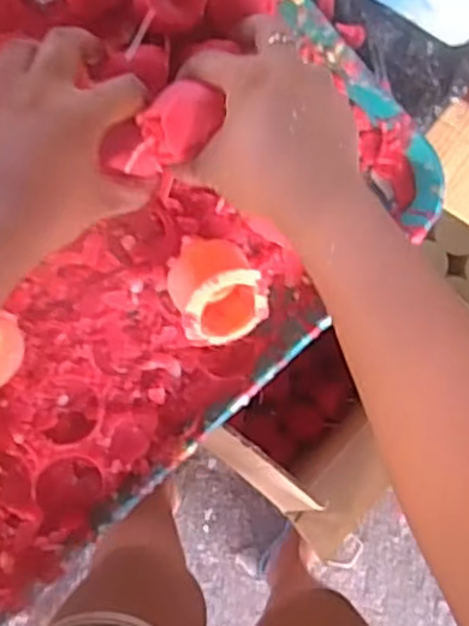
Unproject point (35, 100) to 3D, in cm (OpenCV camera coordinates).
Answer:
(-9.7, -10.4, 36.2)

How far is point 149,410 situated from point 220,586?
2.806 feet

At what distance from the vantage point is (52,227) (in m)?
0.373

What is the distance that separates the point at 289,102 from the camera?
0.365m

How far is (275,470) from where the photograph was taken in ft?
2.959

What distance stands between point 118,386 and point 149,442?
4.1 centimetres

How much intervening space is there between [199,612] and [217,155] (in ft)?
1.815

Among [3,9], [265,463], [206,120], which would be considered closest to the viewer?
[206,120]

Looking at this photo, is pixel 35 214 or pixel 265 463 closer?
pixel 35 214

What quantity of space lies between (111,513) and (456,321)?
258mm

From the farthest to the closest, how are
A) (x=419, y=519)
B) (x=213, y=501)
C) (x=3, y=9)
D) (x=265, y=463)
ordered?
(x=213, y=501) → (x=265, y=463) → (x=3, y=9) → (x=419, y=519)

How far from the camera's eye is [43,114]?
36.1 cm

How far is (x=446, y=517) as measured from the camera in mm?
301

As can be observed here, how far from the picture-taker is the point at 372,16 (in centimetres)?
46.4

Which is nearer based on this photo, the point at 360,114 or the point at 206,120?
the point at 206,120

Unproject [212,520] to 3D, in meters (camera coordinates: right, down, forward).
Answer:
(-0.036, 0.340, 1.226)

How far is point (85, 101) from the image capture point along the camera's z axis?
1.212 ft

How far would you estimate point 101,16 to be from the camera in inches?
16.82

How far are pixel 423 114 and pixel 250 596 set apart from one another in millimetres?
963

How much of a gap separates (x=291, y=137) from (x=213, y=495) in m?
0.946

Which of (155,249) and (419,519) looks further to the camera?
(155,249)

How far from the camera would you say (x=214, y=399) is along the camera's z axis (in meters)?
0.473

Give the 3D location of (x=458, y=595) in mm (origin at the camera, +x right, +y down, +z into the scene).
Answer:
(91, 114, 301)
